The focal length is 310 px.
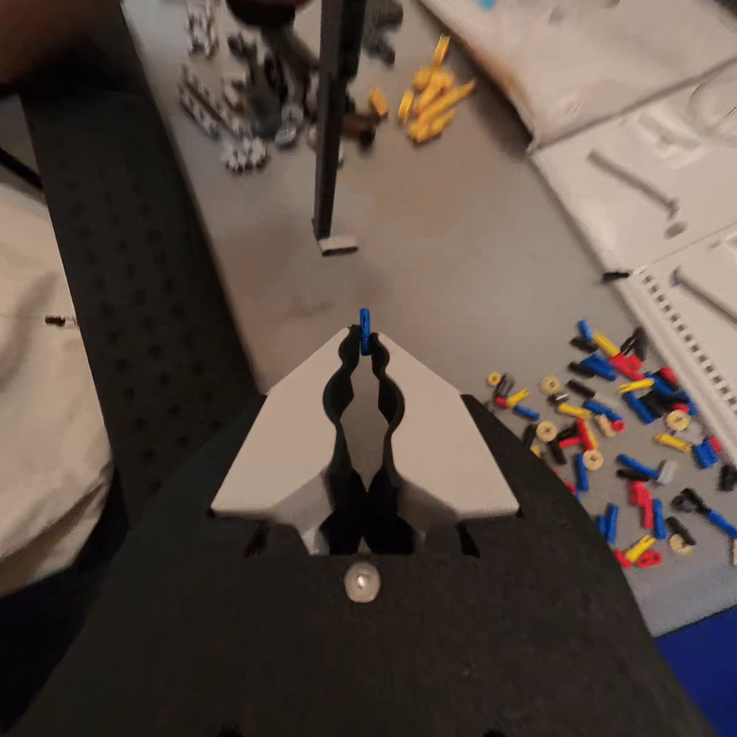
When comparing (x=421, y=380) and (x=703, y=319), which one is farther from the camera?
(x=703, y=319)

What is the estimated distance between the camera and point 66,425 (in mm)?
222

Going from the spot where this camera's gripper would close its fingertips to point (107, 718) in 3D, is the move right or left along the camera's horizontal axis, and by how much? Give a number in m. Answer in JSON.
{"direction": "left", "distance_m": 0.031}

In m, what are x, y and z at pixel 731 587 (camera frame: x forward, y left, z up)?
(0.193, -0.227, -0.137)

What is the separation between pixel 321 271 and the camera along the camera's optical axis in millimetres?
237

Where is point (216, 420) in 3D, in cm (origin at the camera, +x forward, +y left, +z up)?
(20.0, 9.8, -3.4)

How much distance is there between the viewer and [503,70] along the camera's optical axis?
0.764ft

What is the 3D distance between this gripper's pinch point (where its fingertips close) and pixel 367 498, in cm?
11.7

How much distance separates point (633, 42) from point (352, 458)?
1.309ft

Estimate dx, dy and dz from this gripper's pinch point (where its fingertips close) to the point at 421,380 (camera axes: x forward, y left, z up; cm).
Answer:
(-5.1, -1.8, -1.9)

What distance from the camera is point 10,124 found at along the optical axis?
444 mm

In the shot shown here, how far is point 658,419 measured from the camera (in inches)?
8.30

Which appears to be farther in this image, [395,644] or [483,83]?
[483,83]

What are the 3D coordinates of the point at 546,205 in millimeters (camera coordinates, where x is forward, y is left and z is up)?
(240, -138, 127)

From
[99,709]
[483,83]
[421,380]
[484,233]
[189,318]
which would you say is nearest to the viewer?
[99,709]

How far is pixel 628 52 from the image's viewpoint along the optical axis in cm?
24.6

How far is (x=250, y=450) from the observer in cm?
7.7

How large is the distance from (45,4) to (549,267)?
394 mm

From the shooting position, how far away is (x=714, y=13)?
25.8 centimetres

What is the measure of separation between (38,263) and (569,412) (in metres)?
0.409

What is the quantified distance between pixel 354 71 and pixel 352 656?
5.72 inches

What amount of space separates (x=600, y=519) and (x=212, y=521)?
23.6cm

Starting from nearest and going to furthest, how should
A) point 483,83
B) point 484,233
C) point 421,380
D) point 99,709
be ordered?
point 99,709
point 421,380
point 484,233
point 483,83

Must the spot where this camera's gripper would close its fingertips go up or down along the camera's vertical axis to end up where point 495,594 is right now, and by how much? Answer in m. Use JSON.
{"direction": "down", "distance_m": 0.050}

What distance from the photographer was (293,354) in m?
0.227

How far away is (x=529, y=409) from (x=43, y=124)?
42.2 centimetres

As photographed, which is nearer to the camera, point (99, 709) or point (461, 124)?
point (99, 709)
